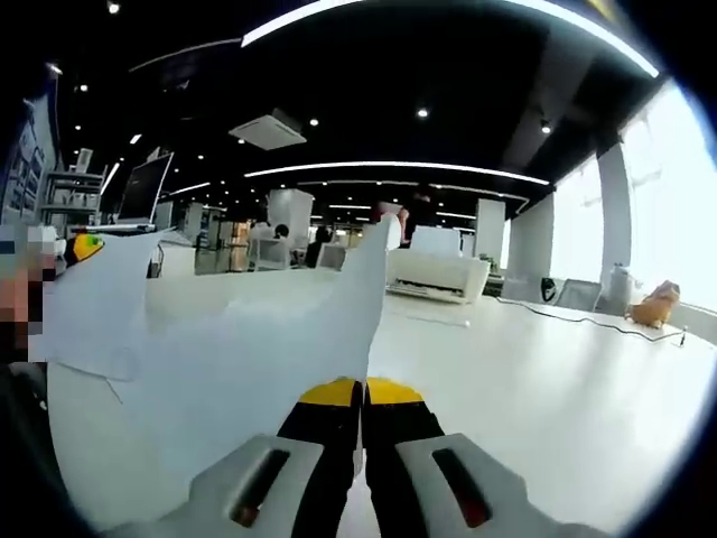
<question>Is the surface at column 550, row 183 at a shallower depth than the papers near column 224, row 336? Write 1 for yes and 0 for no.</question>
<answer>0</answer>
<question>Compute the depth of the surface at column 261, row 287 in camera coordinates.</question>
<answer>It's roughly 59 cm from the lens.</answer>
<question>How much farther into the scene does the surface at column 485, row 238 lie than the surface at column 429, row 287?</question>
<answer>The surface at column 485, row 238 is farther by 431 cm.</answer>
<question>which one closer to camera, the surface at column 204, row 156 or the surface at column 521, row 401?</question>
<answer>The surface at column 521, row 401, I think.</answer>
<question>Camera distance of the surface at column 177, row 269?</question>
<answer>Maybe 155 cm.</answer>
